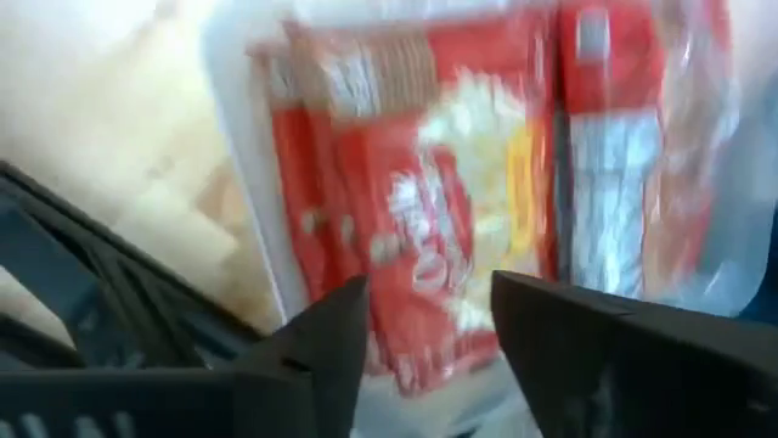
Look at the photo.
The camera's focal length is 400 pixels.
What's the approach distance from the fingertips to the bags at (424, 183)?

48 mm

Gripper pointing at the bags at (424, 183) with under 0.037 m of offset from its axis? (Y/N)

Y

